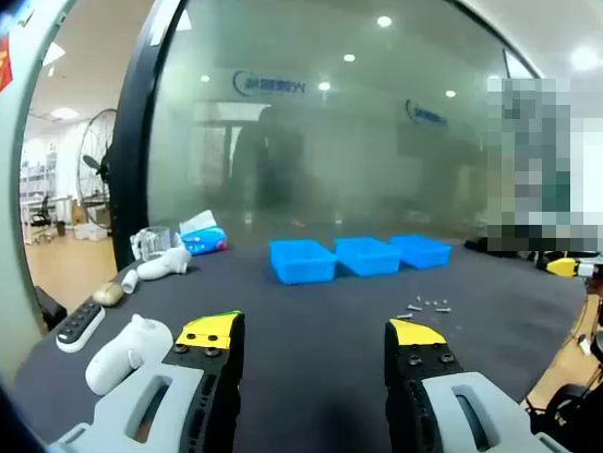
Q1. how far away is the point at [303, 121] from the camera in this shot
A1. 69.5 cm

Q2. Camera-to-point at [220, 103] range?
A2. 63.2 cm

Q3. I'm trying to figure out if the point at [165, 241] or the point at [305, 300] is closer to the camera. Which?
A3. The point at [305, 300]

Q4. which is nearer, the point at [423, 153] or the point at [277, 23]
A4. The point at [277, 23]

Q5. How far from the camera would you say the point at [369, 45] is?
A5. 67.1 cm

Q6. In three-dimensional space, how far apart are the point at [369, 45] and the point at [303, 121]?
A6. 44.6 cm

